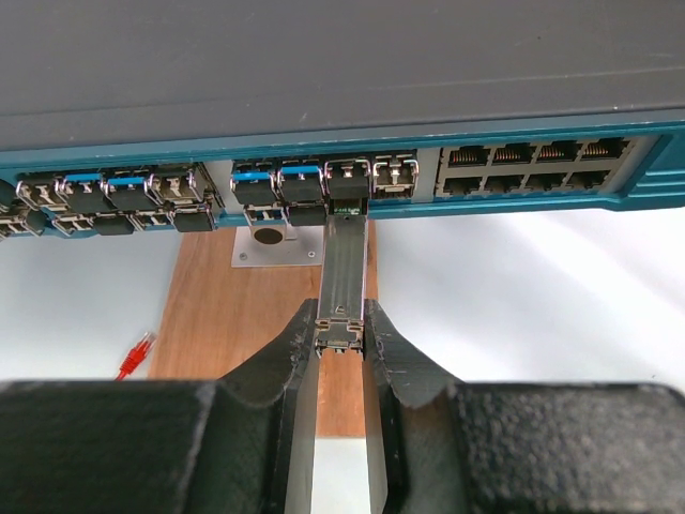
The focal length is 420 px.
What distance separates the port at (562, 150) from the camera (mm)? Approximately 133 millimeters.
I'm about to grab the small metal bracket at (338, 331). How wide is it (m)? Approximately 0.013 meters.
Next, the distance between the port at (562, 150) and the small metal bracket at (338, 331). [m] Approximately 0.092 meters.
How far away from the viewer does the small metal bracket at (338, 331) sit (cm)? Approximately 12.3 centimeters.
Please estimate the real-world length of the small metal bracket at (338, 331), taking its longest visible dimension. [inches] Approximately 1.8 inches.
